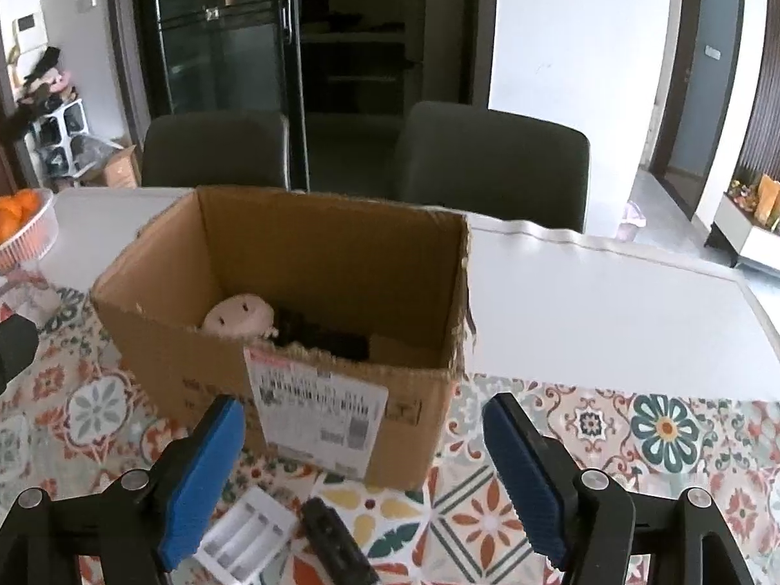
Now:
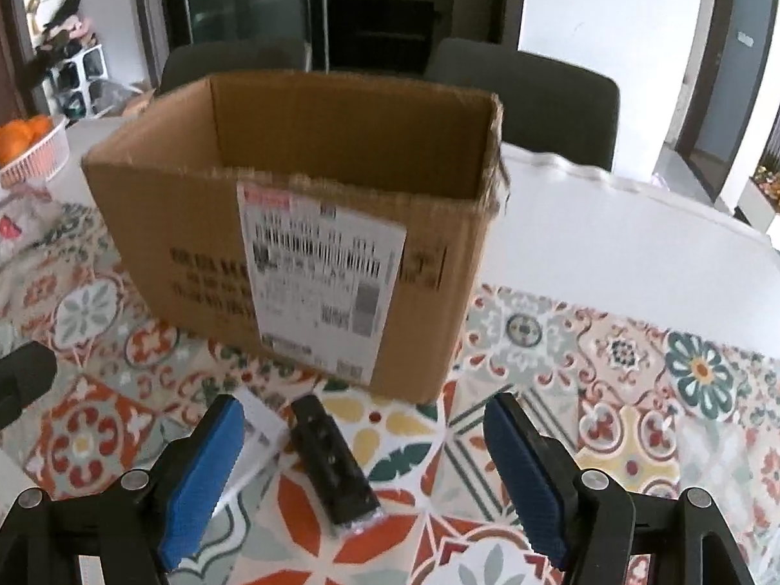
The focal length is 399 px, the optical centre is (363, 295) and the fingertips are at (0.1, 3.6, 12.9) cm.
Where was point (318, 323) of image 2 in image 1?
[317, 439]
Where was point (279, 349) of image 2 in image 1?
[283, 452]
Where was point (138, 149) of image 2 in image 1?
[138, 273]
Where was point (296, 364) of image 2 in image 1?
[299, 462]
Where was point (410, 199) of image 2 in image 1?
[391, 370]
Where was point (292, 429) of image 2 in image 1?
[301, 520]
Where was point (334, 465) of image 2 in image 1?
[340, 552]
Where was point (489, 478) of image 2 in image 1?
[470, 547]
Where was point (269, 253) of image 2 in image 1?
[273, 394]
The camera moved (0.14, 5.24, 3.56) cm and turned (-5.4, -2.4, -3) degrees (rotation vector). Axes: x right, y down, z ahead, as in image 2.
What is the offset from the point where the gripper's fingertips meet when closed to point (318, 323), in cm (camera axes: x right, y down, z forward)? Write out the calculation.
Match in image 1: (317, 439)
Lens distortion: too large to triangulate
Depth by eye ≈ 21.4 cm
Right of the camera = (x - centre x) * depth / focal length = (318 - 363) * 21.4 / 399 = -2.4 cm
Down from the camera = (y - centre y) * depth / focal length = (323 - 295) * 21.4 / 399 = 1.5 cm
From the fingertips = (right, down, depth) - fingertips = (-2.4, 1.5, 21.4) - (0.1, 3.6, 12.9) = (-2.5, -2.1, 8.5) cm
Between the fingers? no
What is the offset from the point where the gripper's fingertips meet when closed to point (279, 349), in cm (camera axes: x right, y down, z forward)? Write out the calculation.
Match in image 1: (283, 452)
Lens distortion: too large to triangulate
Depth by eye ≈ 25.2 cm
Right of the camera = (x - centre x) * depth / focal length = (279 - 363) * 25.2 / 399 = -5.3 cm
Down from the camera = (y - centre y) * depth / focal length = (349 - 295) * 25.2 / 399 = 3.4 cm
From the fingertips = (right, down, depth) - fingertips = (-5.3, 3.4, 25.2) - (0.1, 3.6, 12.9) = (-5.4, -0.2, 12.3) cm
Between the fingers? no
